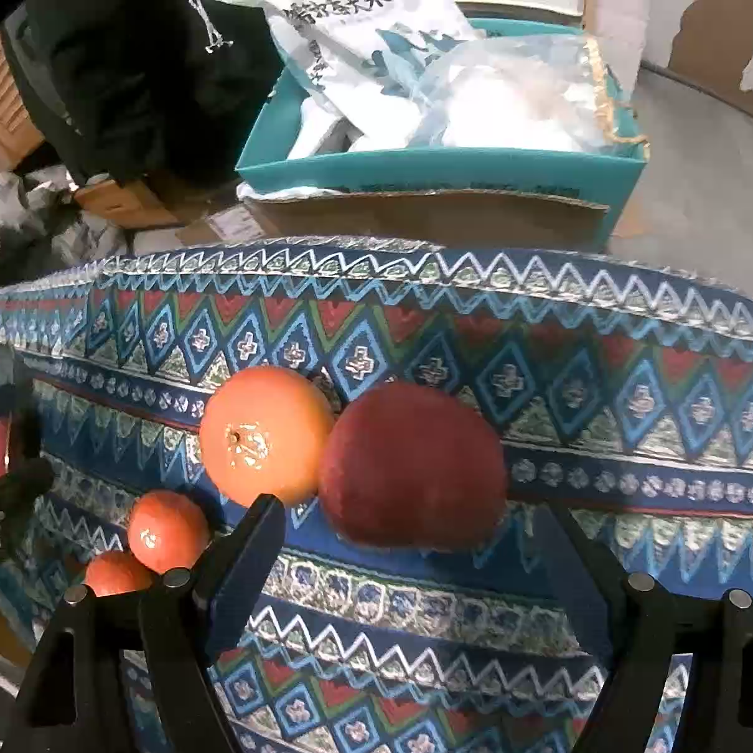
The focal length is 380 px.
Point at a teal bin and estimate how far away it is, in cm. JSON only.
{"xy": [595, 178], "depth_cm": 24.0}
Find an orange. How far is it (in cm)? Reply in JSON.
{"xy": [266, 425], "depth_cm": 14.6}
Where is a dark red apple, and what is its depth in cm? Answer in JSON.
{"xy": [411, 467], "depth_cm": 12.1}
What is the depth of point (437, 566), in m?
0.18
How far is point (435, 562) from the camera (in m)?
0.18
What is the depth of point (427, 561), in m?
0.18
